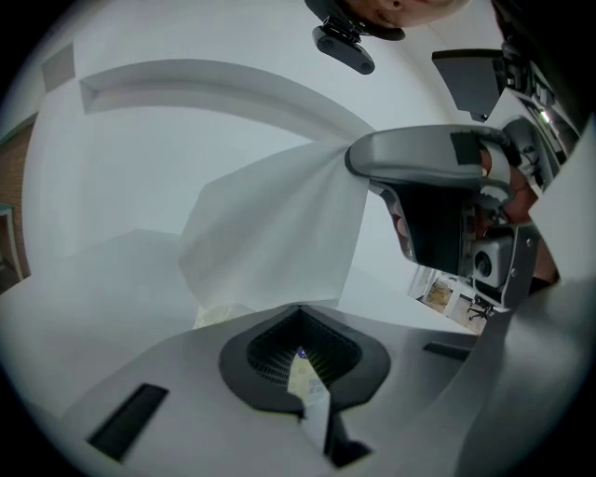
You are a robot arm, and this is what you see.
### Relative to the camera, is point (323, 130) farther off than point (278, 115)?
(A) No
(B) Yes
B

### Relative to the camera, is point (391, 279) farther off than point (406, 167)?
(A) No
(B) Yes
B

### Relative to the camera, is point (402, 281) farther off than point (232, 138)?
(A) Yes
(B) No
A

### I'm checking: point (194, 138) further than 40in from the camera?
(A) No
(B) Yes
A

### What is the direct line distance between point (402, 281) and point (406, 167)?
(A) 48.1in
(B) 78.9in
B

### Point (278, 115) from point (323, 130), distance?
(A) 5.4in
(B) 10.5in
B

